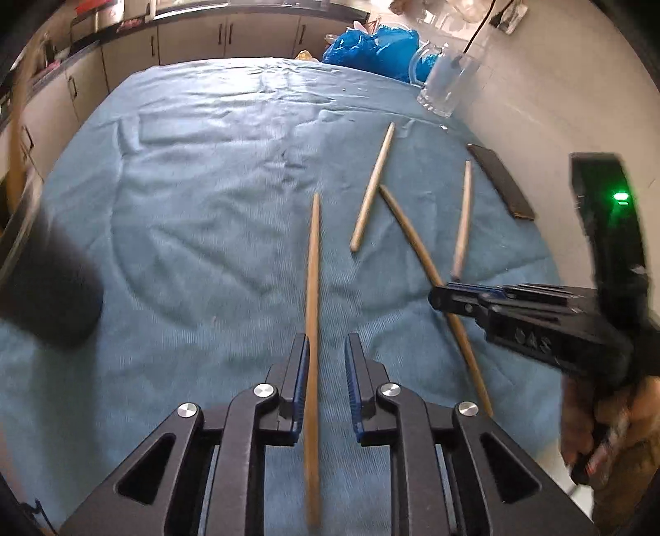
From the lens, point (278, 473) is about 0.110 m away.
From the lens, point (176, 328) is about 0.134 m away.
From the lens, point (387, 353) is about 0.161 m away.
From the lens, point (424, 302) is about 0.187 m away.
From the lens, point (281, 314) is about 0.156 m away.
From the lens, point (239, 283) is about 0.158 m away.
